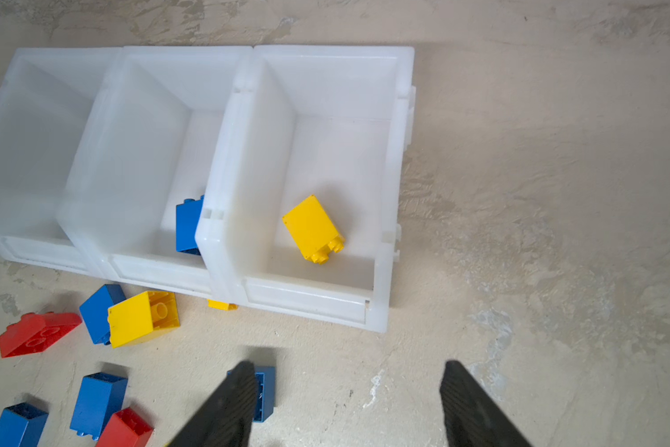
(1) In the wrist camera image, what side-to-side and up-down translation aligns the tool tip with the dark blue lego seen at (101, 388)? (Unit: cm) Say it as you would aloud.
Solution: Left twenty-one centimetres, then down fifteen centimetres.
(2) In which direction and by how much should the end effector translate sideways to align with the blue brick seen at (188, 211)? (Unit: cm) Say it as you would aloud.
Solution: Left thirteen centimetres.
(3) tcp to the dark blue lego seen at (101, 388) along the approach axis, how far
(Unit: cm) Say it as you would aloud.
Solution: Eleven centimetres.
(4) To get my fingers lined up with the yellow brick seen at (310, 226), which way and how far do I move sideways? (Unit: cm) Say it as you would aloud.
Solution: Left three centimetres.
